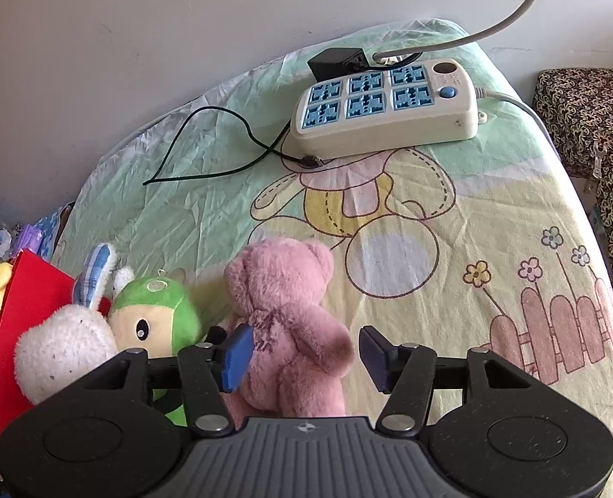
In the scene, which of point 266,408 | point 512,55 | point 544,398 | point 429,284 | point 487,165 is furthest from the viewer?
point 512,55

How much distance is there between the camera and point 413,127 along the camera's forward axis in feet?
0.742

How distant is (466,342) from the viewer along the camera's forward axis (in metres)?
0.158

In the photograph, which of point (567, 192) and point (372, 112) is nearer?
point (567, 192)

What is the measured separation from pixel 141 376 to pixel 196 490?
4.2 centimetres

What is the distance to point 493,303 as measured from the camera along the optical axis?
161 millimetres

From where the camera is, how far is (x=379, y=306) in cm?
19.1

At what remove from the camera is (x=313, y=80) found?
35.7 cm

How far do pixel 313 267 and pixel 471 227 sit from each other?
10.8 cm

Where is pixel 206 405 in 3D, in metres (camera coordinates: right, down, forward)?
(-0.022, 0.034, 0.061)

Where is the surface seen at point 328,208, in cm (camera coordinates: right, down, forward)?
(1.7, -3.2, 24.9)

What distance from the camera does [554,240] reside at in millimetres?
159

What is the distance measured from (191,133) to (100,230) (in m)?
0.203

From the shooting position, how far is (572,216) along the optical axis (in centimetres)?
16.0

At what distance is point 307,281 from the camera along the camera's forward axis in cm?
18.1

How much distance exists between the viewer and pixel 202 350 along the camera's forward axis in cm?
9.0

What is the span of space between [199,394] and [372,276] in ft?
0.509

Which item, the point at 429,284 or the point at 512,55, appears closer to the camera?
the point at 429,284

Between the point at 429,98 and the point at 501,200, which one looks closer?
the point at 501,200

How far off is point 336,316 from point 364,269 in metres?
0.036

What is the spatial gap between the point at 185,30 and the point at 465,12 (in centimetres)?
42.7

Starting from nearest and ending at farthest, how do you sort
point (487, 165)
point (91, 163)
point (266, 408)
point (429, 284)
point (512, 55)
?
point (266, 408) < point (429, 284) < point (487, 165) < point (512, 55) < point (91, 163)

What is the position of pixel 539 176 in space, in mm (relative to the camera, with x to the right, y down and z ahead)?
(171, -54, 183)
